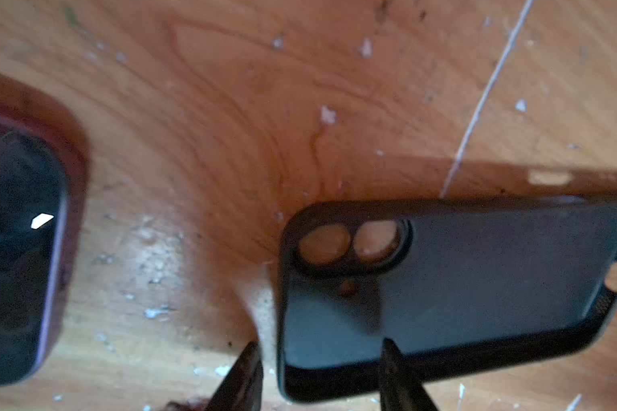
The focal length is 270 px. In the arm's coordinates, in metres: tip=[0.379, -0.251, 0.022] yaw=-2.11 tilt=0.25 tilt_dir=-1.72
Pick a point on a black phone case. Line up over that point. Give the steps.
Black phone case: pixel (487, 294)
Spot straight below the gripper: (309, 342)
Gap right in the image ~ 0.073 m
Gap up in the image ~ 0.009 m
Image right, in the arm's axes = (cos(yaw), sin(yaw)) = (cos(-2.11), sin(-2.11)) = (-0.513, -0.858)
Image up, in the arm's axes = (-sin(yaw), cos(yaw)) = (0.858, -0.513)
Move = gap right * image right + gap up * image up = 0.073 * (-0.513, -0.858) + 0.009 * (0.858, -0.513) = (-0.030, -0.067) m
Goal = tip + move = (0.379, -0.251) + (-0.030, -0.067) = (0.349, -0.318) m
Distance to move = sqrt((-0.030)**2 + (-0.067)**2) = 0.073 m
Lined up to begin with (within 0.02 m)? 0.073 >= 0.02, so no
